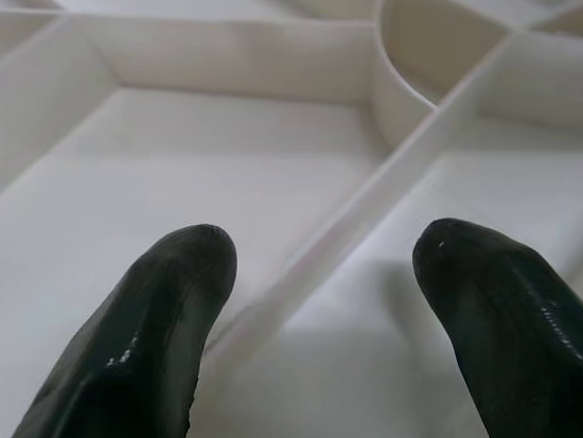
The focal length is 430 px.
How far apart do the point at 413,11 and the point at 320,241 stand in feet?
0.241

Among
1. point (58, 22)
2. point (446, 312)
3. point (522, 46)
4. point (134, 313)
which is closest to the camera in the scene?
point (134, 313)

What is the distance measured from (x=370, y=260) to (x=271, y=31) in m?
0.075

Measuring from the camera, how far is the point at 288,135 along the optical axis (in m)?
0.141

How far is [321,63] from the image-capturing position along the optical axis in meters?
0.135

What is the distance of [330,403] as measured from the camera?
0.325ft

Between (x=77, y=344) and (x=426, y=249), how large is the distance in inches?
2.73

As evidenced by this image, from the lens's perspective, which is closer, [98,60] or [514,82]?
[514,82]

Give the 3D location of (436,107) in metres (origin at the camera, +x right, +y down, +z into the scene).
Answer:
(0.038, -0.029, 0.114)

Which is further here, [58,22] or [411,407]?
[58,22]

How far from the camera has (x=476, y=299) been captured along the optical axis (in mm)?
75

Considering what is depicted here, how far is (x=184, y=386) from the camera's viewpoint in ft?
0.231

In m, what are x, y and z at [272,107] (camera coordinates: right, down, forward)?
(-0.006, -0.038, 0.148)

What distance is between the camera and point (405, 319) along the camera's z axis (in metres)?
0.106

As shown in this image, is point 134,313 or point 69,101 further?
point 69,101

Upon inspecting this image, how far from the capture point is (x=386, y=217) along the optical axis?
0.385ft

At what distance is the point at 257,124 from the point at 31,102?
0.076m

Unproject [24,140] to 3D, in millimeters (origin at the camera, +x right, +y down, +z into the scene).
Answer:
(-91, -27, 147)

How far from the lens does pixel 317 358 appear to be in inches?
4.09

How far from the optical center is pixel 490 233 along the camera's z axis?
8.3 cm

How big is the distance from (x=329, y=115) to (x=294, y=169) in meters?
0.023

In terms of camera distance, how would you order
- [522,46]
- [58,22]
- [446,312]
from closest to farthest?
[446,312] < [522,46] < [58,22]

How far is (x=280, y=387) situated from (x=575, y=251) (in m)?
0.079
